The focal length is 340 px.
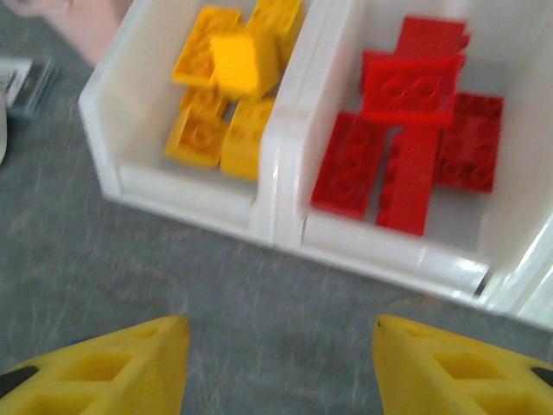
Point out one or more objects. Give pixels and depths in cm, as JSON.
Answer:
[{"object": "red legos", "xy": [410, 143], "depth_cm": 19.0}]

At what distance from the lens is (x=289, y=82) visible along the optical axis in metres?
0.164

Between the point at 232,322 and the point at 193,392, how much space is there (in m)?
0.046

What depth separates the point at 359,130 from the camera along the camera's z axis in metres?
0.209

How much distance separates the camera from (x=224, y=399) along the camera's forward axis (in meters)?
0.199

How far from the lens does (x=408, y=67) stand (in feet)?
0.612

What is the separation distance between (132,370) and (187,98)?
0.730ft

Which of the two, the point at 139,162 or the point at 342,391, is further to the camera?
the point at 139,162

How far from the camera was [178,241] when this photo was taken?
0.235m

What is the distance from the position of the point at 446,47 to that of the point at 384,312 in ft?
0.542

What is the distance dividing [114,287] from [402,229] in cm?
19.2

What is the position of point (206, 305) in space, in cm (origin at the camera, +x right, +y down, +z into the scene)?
(-4.7, 6.5, 21.8)

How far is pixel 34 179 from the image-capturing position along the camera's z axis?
10.77 inches

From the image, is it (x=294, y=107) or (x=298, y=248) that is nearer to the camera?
(x=294, y=107)

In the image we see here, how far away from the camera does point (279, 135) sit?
155 millimetres

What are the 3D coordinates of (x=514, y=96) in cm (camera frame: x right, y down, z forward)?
(13.8, -6.4, 19.6)

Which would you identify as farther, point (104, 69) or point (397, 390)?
point (104, 69)

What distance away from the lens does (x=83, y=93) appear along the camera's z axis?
187mm
